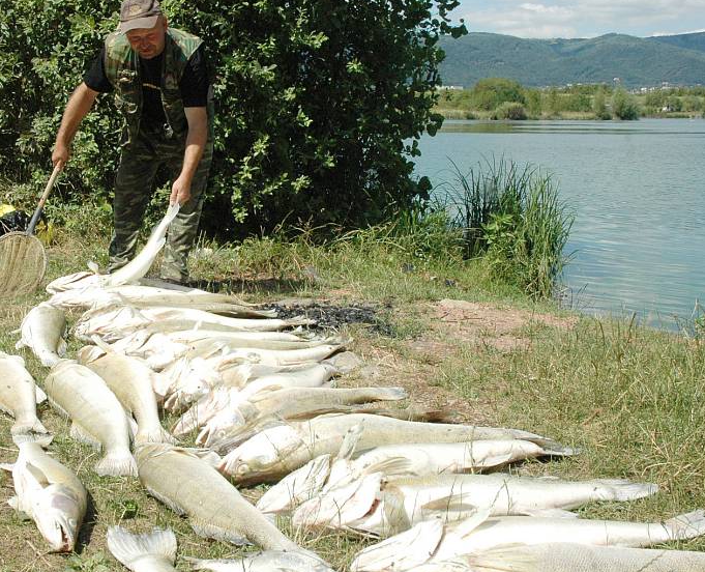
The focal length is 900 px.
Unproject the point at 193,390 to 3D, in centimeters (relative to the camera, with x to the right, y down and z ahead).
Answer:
(-89, 58, 497)

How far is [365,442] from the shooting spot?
4302 millimetres

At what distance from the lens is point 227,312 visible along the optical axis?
6.37m

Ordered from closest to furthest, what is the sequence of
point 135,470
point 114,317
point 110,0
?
point 135,470 → point 114,317 → point 110,0

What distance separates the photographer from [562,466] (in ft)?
14.6

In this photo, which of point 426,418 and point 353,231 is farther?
point 353,231

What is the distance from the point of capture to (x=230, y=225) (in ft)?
31.6

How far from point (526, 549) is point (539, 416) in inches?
78.2

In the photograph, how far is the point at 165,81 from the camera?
6.95 meters

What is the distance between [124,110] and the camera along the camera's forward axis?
7238mm

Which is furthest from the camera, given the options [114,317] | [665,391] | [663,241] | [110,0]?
[663,241]

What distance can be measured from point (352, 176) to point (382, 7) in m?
1.84

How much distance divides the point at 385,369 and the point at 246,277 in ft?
10.4

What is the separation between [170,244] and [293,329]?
1723 mm

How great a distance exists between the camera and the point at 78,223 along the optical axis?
381 inches

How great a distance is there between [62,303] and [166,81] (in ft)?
6.18

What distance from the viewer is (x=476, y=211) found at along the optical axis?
445 inches

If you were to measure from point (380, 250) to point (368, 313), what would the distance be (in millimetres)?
2421

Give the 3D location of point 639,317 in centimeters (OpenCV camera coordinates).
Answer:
(298, 33, 939)

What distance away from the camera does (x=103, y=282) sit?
22.9ft

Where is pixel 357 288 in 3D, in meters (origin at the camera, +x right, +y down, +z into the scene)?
(0.05, 0.02, 8.37)

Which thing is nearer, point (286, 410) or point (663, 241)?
point (286, 410)
